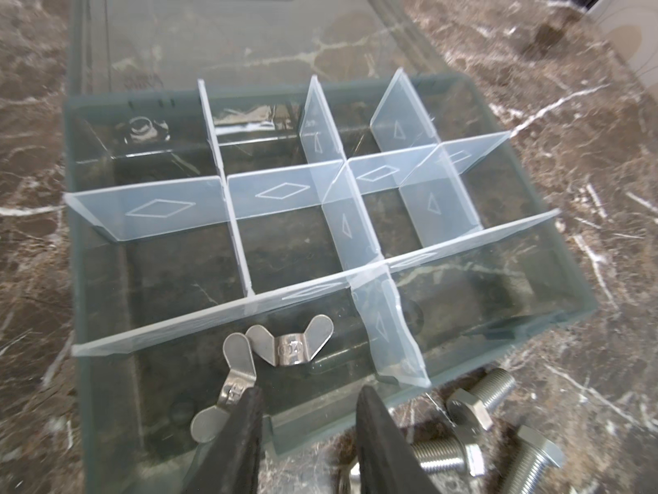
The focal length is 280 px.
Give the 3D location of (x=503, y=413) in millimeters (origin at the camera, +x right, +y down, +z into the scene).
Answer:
(124, 111, 209)

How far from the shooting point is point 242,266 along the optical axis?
5.16 inches

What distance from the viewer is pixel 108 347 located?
11.1cm

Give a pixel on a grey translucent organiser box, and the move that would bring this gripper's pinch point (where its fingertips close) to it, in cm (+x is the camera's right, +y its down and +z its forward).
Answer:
(523, 334), offset (12.2, -0.1, 7.9)

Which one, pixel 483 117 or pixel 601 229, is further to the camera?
pixel 601 229

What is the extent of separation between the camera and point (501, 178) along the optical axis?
23.8cm

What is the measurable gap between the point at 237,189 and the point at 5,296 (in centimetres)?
14.5

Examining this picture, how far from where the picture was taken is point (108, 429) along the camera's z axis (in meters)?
0.12

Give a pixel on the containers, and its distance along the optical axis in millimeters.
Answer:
(181, 273), 174 millimeters

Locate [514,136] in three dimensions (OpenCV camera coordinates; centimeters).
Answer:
(20.0, -11.3, 31.7)

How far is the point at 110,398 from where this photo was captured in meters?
0.12

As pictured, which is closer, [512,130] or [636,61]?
[512,130]

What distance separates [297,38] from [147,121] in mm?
181

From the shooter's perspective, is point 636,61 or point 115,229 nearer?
point 115,229

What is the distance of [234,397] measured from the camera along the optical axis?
5.80 inches

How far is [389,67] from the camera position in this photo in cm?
29.8

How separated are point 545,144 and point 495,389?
26.9 centimetres

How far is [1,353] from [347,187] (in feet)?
0.69

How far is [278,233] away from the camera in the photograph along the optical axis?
0.20 metres
